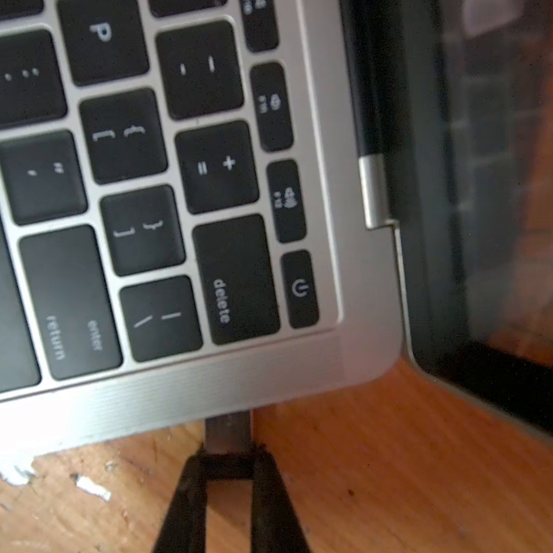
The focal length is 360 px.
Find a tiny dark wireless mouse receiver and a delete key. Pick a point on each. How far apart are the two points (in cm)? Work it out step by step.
Tiny dark wireless mouse receiver: at (228, 432), depth ≈ 9.1 cm
Delete key: at (236, 278), depth ≈ 8.2 cm
Difference in the image plane ≈ 3.7 cm
Depth difference = 9.1 − 8.2 = 0.9 cm
Distance = √(difference in the image plane² + depth difference²) = √(3.7² + 0.9²) = 3.8 cm
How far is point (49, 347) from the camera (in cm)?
8.0
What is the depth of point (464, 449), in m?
0.100
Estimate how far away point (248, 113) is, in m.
0.075
